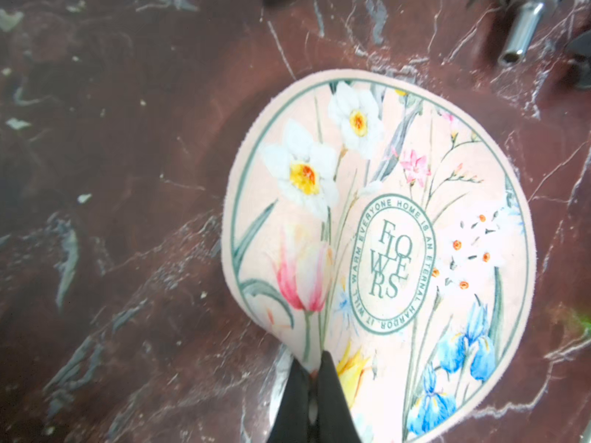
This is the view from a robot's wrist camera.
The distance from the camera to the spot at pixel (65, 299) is 11.9 cm.
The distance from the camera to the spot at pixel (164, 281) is 12.3 cm.
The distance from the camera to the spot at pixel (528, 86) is 13.8 cm.
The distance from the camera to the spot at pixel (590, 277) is 14.1 cm.
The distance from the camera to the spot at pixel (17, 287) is 11.8 cm.
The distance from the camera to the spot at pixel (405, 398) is 11.8 cm.
